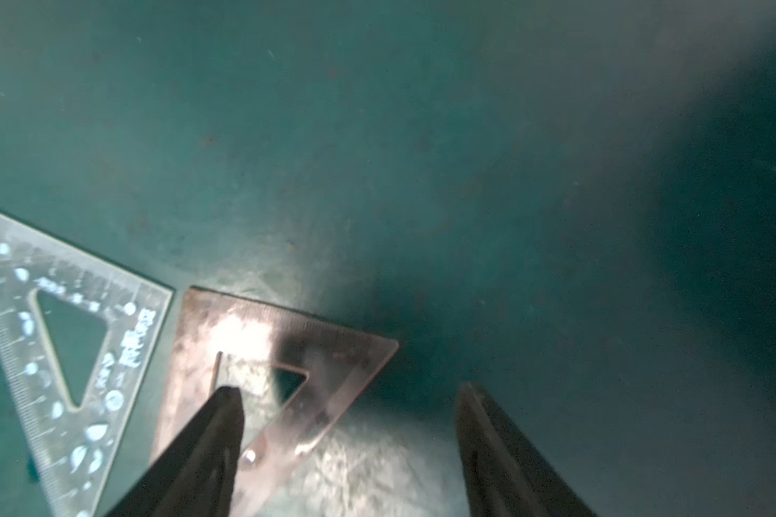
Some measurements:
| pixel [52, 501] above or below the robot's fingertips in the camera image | below |
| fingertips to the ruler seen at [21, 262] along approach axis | 1.8 inches |
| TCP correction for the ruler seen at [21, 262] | 4.6 inches to the left / 0.5 inches up |
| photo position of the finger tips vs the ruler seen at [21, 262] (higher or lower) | lower |
